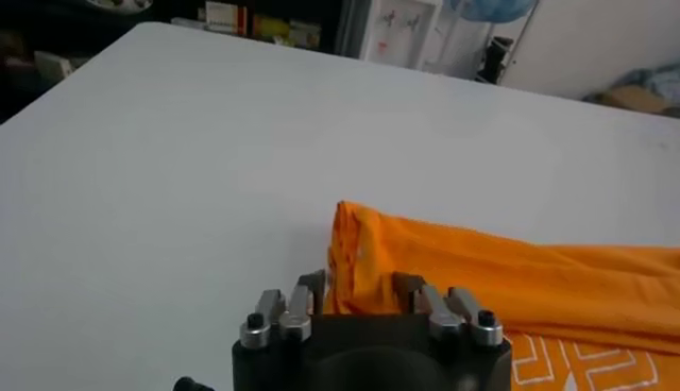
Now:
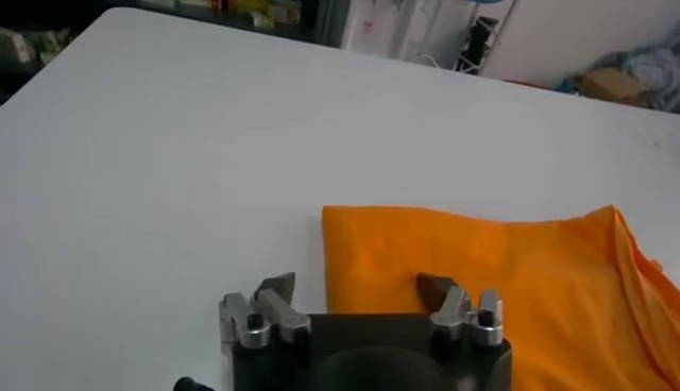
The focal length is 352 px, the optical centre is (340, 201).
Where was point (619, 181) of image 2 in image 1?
[618, 178]
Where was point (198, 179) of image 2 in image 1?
[205, 158]
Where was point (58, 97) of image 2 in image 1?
[92, 92]
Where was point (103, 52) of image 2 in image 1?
[132, 58]
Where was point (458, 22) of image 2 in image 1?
[473, 43]
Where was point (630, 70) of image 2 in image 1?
[654, 88]
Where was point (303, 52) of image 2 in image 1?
[311, 61]
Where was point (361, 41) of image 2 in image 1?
[377, 61]
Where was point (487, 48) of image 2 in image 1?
[502, 67]
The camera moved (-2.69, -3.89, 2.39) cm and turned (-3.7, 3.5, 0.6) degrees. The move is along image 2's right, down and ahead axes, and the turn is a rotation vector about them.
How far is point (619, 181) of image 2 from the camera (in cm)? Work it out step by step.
Match in image 1: (618, 178)
Lens distortion: small
With the camera's turn undone = (618, 178) rotated by (3.7, -3.5, -0.6) degrees = (586, 154)
Disparity in x = 586 - 619 = -33 px
Pixels from centre = 586 - 340 = 246 px
Depth = (focal length * move right - pixels from centre * move ahead) / disparity = (352 * (-2.69) - 246 * 2.39) / (-33) = (-946.88 - 587.94) / (-33) = -1534.82 / (-33) = 46.5 cm
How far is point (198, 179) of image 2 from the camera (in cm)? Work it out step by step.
Match in image 1: (205, 158)
Lens distortion: small
With the camera's turn undone = (205, 158) rotated by (3.7, -3.5, -0.6) degrees = (178, 135)
Disparity in y = 135 - 179 = -44 px
Pixels from centre = 135 - 201 = -66 px
Depth = (focal length * move down - pixels from centre * move ahead) / disparity = (352 * (-3.89) - (-66) * 2.39) / (-44) = (-1369.28 - (-157.74)) / (-44) = -1211.54 / (-44) = 27.5 cm
